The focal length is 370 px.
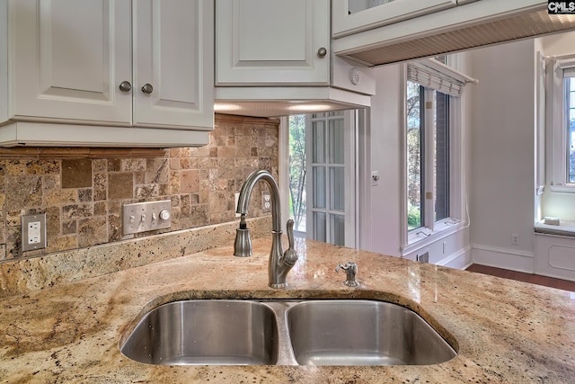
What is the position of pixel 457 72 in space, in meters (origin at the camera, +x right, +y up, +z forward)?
(1.75, 1.22, 3.79)

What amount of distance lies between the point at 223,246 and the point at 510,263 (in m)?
3.81

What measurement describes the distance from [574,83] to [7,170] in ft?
16.7

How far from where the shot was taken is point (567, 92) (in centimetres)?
409

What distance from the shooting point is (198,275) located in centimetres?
130

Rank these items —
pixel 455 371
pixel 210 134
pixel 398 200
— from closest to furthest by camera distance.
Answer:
pixel 455 371
pixel 210 134
pixel 398 200

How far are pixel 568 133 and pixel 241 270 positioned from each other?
4.39 m

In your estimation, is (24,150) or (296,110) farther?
(296,110)

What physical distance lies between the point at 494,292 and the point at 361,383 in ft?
2.19

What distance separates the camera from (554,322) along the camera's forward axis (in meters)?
0.93

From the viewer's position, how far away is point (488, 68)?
425 cm

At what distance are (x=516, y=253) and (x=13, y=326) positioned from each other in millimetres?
4589

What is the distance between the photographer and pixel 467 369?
0.72m

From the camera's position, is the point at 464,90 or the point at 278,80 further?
the point at 464,90

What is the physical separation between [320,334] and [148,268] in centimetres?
68

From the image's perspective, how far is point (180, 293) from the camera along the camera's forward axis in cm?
116

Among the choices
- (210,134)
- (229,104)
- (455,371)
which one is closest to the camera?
(455,371)

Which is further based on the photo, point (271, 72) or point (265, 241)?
point (265, 241)

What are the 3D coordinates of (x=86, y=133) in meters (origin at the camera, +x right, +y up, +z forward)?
(-0.52, 0.15, 0.96)

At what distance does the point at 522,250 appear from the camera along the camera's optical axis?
4098mm

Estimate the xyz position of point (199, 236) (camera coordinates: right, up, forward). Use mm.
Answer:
(-380, -195, 1602)

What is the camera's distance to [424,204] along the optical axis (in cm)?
366

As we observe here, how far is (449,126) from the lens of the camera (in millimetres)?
4133
